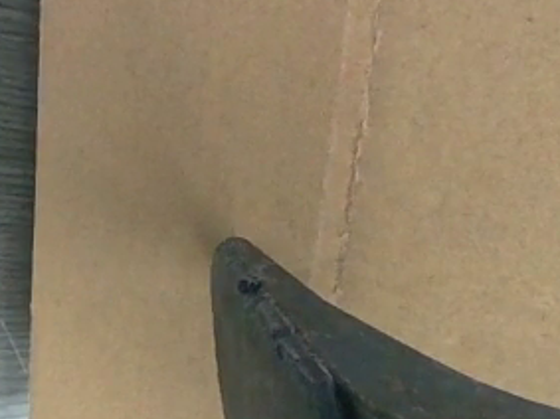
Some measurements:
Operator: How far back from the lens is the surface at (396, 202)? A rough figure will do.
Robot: 14 centimetres.
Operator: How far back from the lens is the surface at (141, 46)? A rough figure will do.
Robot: 15 centimetres.
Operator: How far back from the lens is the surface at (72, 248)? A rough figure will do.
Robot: 17 centimetres.
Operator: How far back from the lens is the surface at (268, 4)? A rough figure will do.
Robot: 14 centimetres.
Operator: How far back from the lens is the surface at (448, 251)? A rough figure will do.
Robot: 14 centimetres.
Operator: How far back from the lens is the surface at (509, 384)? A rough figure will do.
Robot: 14 centimetres.
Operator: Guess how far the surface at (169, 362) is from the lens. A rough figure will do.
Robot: 16 centimetres.
